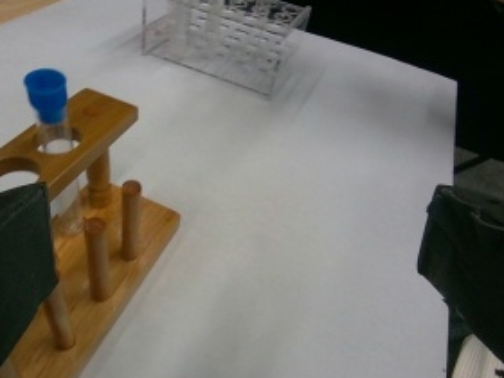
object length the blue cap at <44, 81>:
0.02 metres
